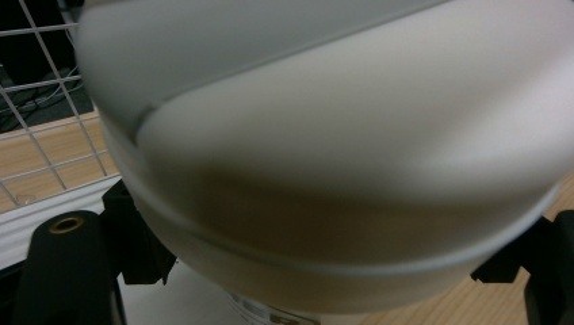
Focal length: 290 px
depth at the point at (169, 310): 143 mm
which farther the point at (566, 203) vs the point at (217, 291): the point at (566, 203)
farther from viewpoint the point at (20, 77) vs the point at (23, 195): the point at (20, 77)
